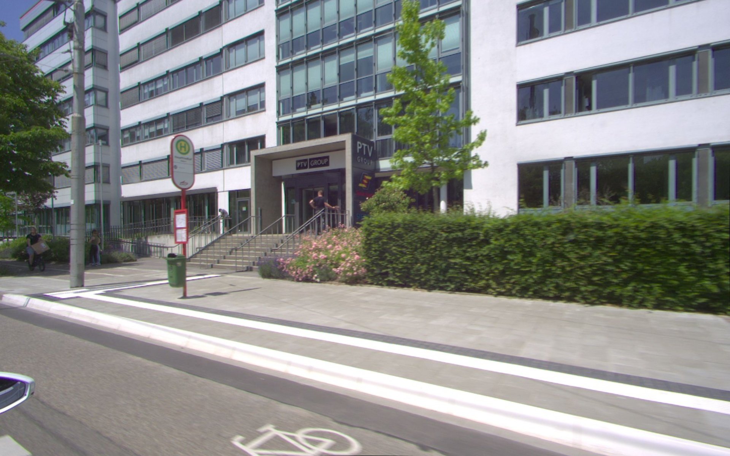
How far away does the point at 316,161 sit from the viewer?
18866 millimetres

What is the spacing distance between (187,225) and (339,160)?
10736mm

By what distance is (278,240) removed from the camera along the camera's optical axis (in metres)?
15.7

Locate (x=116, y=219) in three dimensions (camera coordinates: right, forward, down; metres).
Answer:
(-21.59, 32.31, -1.26)

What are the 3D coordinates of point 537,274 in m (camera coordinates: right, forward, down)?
(3.49, 7.56, 0.78)

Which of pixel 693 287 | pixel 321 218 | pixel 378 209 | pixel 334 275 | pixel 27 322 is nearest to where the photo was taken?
pixel 693 287

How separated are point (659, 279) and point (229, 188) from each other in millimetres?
23414

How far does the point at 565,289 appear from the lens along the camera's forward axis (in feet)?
24.0

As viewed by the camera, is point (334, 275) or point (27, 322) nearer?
point (27, 322)

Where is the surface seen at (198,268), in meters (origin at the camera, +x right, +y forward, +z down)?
(-6.64, 14.86, 1.28)

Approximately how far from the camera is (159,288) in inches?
386

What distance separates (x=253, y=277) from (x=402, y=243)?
5.29m

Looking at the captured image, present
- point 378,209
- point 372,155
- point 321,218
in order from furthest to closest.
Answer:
point 372,155 → point 321,218 → point 378,209

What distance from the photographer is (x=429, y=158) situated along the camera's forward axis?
10.5 meters

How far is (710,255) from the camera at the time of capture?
6.18 m

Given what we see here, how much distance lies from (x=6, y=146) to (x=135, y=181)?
1808 cm

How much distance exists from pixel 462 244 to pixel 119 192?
33.9 meters

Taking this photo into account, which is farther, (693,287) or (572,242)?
(572,242)

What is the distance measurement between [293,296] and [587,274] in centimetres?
598

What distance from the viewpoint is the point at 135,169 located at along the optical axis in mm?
31203

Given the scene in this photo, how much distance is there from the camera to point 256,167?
19.7m

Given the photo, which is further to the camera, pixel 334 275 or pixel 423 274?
pixel 334 275

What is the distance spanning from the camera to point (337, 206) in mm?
15353
